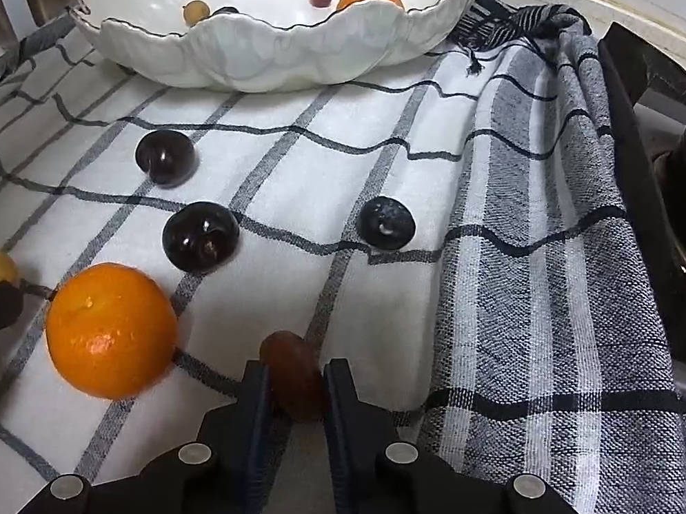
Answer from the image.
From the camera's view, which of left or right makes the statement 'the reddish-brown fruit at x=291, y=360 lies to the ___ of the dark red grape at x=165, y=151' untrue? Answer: left
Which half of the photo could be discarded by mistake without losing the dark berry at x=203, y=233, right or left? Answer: right
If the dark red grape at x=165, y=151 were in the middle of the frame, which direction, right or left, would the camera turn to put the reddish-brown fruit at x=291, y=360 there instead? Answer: right
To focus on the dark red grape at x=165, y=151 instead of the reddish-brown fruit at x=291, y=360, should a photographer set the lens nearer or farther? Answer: farther
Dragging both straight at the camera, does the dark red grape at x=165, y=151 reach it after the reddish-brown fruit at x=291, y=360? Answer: yes
